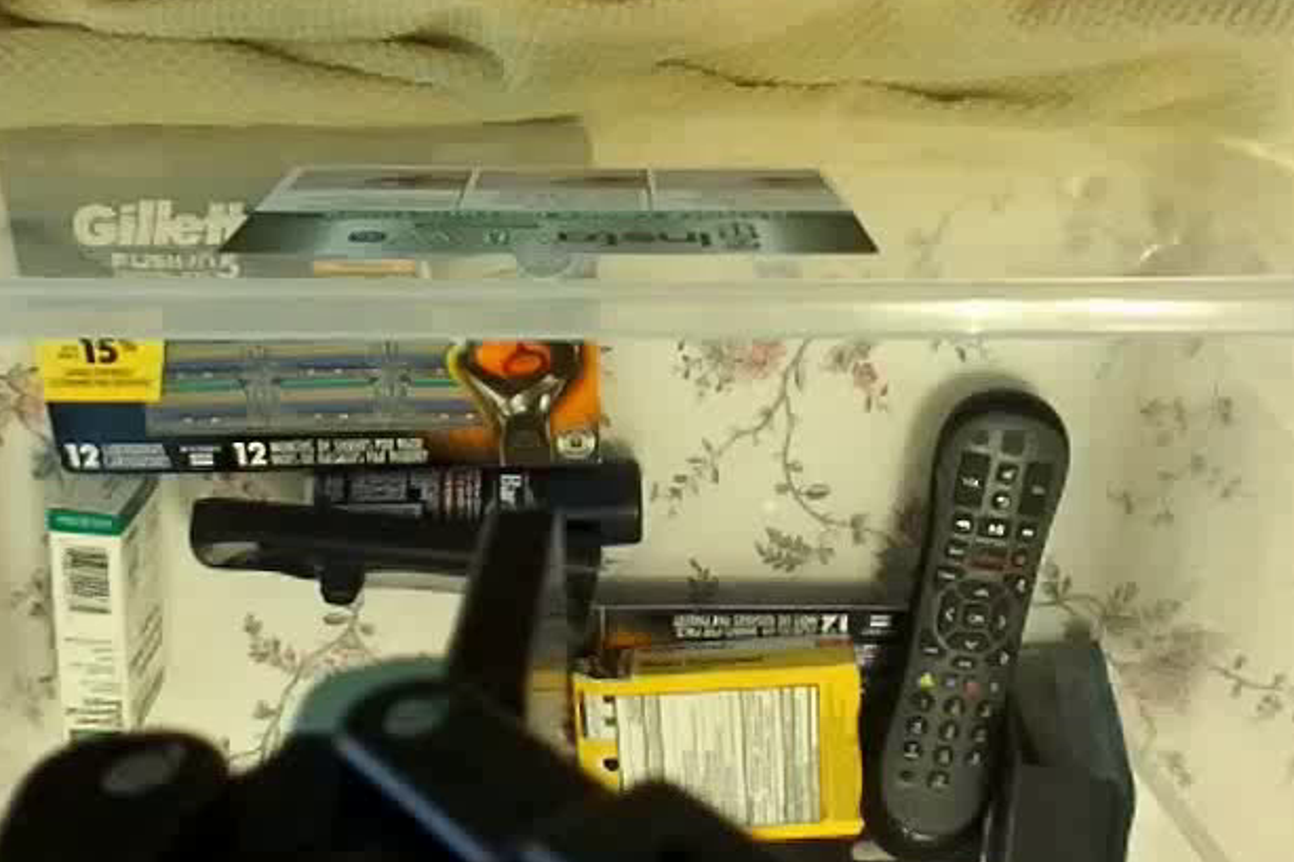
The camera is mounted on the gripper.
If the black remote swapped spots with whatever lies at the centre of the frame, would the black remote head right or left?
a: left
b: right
a
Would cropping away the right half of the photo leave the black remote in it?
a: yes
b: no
b
